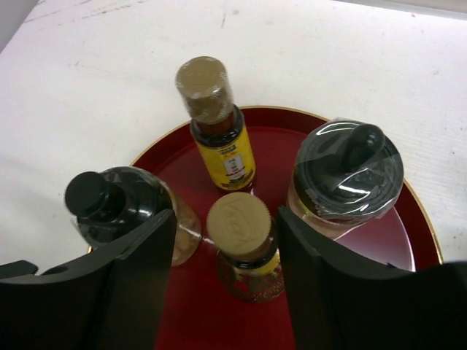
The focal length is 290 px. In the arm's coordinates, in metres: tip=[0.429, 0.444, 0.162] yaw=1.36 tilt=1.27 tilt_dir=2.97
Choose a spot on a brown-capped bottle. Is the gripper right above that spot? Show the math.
Brown-capped bottle: pixel (240, 211)
Where the gripper would land: (225, 214)
Error right in the image: about 0.010 m
Error up in the image: about -0.005 m
Image right, in the arm's axes = (cos(yaw), sin(yaw)) = (cos(1.36), sin(1.36)) = (0.209, 0.978)
Image up, in the arm's axes = (-sin(yaw), cos(yaw)) = (-0.978, 0.209)
Move = error right * image right + error up * image up = 0.010 * (0.209, 0.978) + (-0.005) * (-0.978, 0.209) = (0.007, 0.009) m
New position = tip + move = (0.429, 0.444) + (0.007, 0.009) = (0.436, 0.453) m
Distance to move = sqrt(0.007^2 + 0.009^2) = 0.011 m
Lined up (within 0.02 m)? 0.011 < 0.02, so yes
